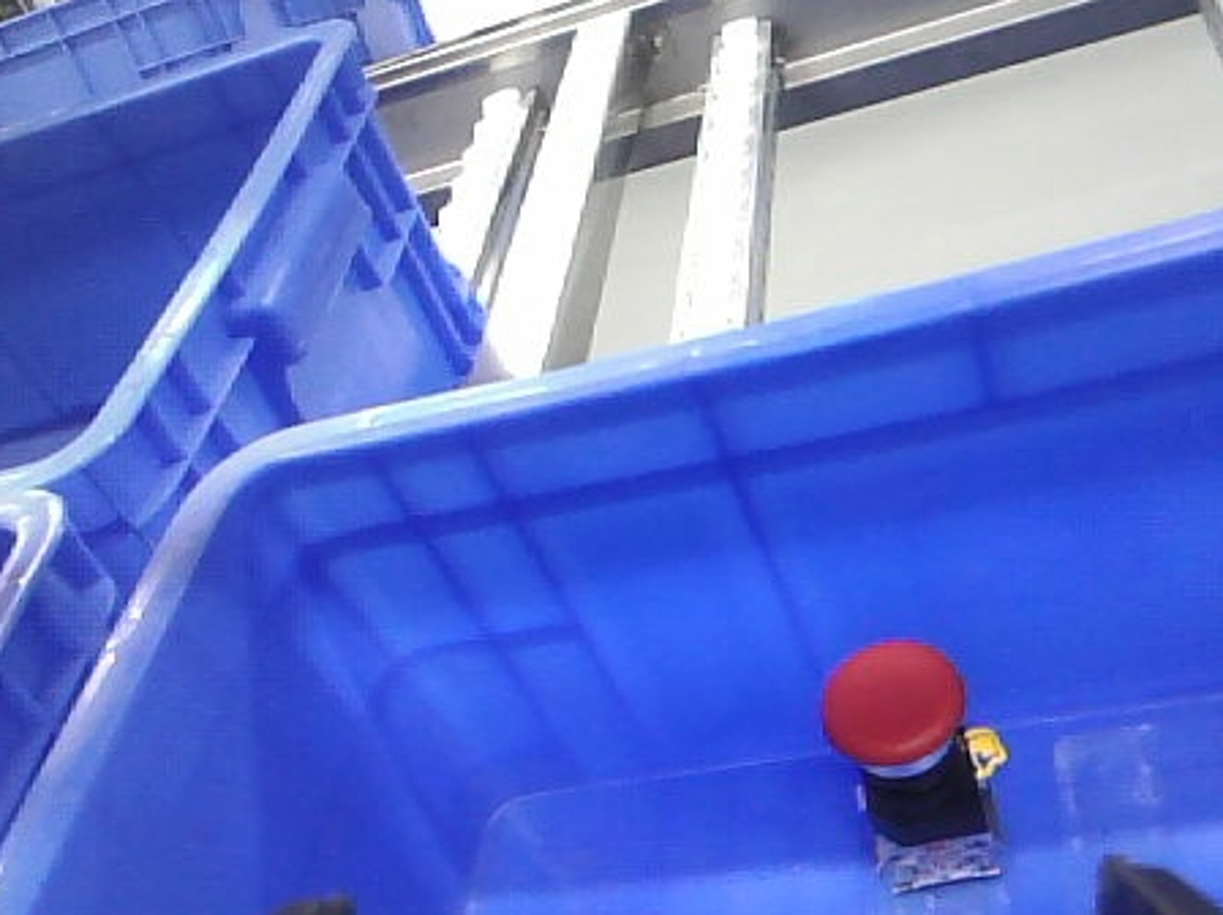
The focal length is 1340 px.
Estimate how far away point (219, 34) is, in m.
1.29
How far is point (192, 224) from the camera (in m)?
0.67
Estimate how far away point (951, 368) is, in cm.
32.8
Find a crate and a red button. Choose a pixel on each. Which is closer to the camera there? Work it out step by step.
Crate: at (110, 292), depth ≈ 70.6 cm
Red button: at (897, 698), depth ≈ 35.0 cm
Comparison: 35.0 < 70.6
Closer to the camera: red button
